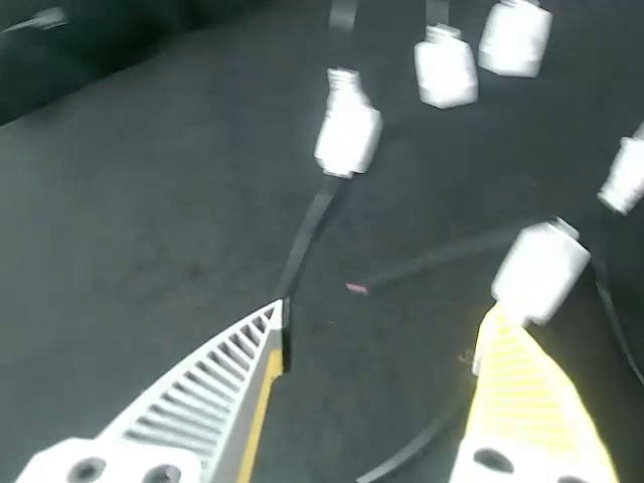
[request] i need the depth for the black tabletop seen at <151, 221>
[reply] 0.371m
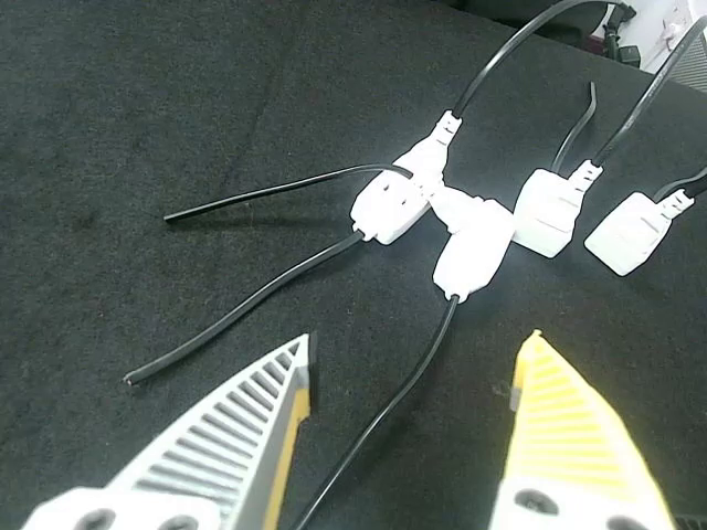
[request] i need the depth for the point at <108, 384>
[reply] 0.205m
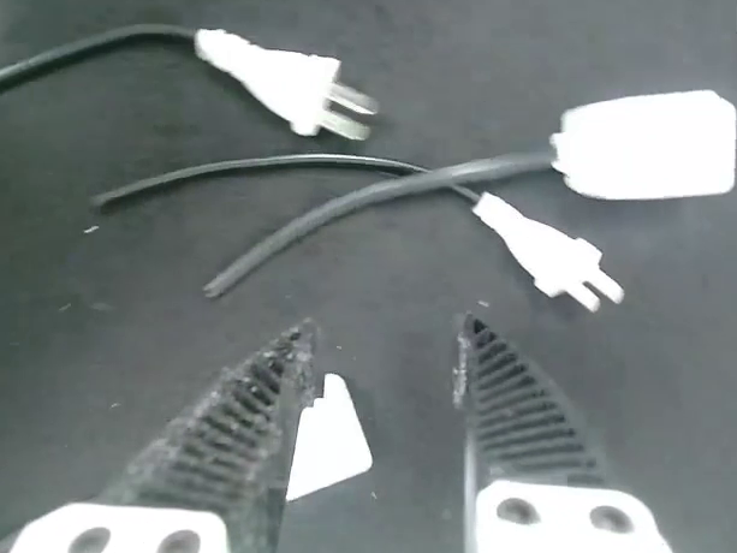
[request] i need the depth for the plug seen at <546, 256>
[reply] 0.184m
